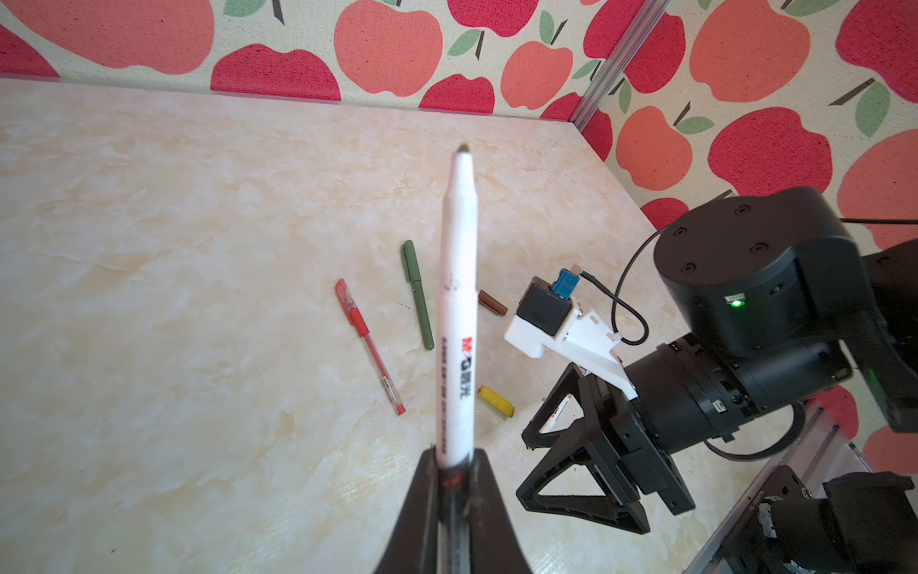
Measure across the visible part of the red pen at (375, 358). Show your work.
Real size ≈ 14.9 cm
Opposite edges: (337, 282), (403, 414)
Size in pixels = √((403 − 337)² + (414 − 282)²) = 148 px
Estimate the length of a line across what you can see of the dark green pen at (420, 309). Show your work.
Real size ≈ 13.4 cm
Opposite edges: (405, 241), (430, 350)
Size in pixels = √((430 − 405)² + (350 − 241)²) = 112 px
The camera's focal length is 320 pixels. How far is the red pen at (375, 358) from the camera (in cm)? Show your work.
Distance from the camera = focal length × real size / size in pixels = 320 × 14.9 / 148 = 32.2 cm
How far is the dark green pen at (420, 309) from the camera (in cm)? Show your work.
Distance from the camera = focal length × real size / size in pixels = 320 × 13.4 / 112 = 38.3 cm
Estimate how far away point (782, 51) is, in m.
0.537
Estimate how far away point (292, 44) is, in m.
0.471
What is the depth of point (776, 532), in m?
0.369
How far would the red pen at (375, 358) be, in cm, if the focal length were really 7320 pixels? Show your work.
Distance from the camera = focal length × real size / size in pixels = 7320 × 14.9 / 148 = 736.9 cm
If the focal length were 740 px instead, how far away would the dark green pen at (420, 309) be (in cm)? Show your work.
Distance from the camera = focal length × real size / size in pixels = 740 × 13.4 / 112 = 88.5 cm
